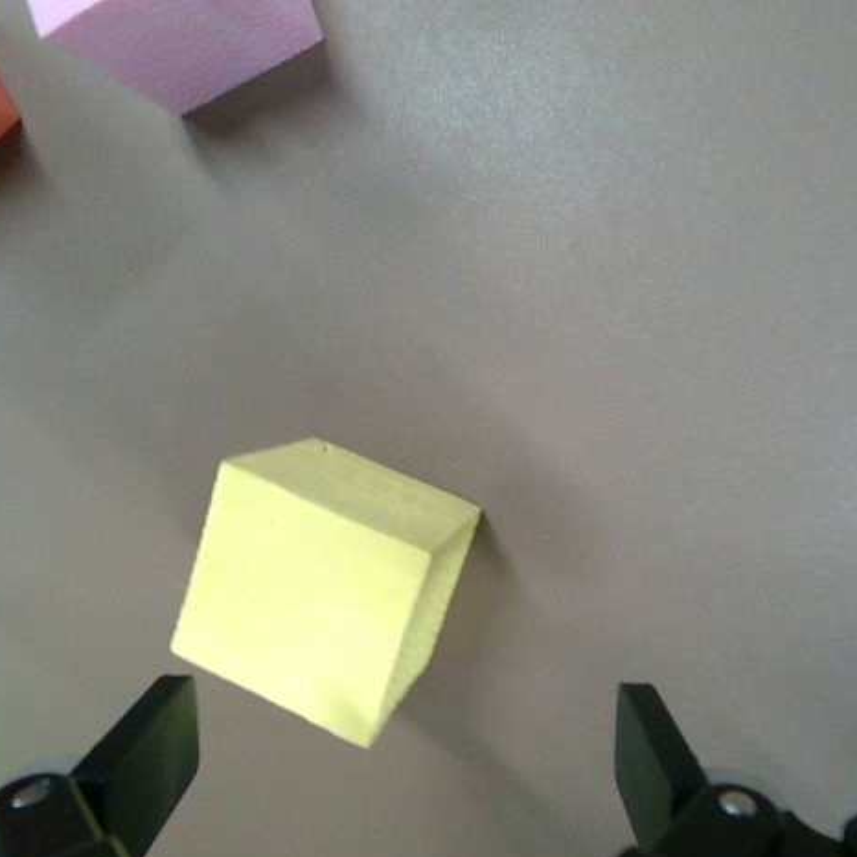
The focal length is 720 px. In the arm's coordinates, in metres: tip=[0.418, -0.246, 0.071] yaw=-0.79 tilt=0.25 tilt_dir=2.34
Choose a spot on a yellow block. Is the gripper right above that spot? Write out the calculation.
Yellow block: pixel (328, 585)
Where the gripper would land: (480, 615)
Offset right in the picture ~ -0.027 m
Offset up in the picture ~ 0.025 m
Picture right, in the arm's axes = (cos(yaw), sin(yaw)) = (cos(-0.79), sin(-0.79)) = (0.704, -0.710)
Picture up, in the arm's axes = (-sin(yaw), cos(yaw)) = (0.710, 0.704)
Move = offset right * picture right + offset up * picture up = -0.027 * (0.704, -0.710) + 0.025 * (0.710, 0.704) = (-0.001, 0.037) m
Goal = tip + move = (0.418, -0.246) + (-0.001, 0.037) = (0.417, -0.209) m
Distance to move = sqrt((-0.001)**2 + 0.037**2) = 0.037 m
Lined up (within 0.02 m)? 0.037 >= 0.02, so no
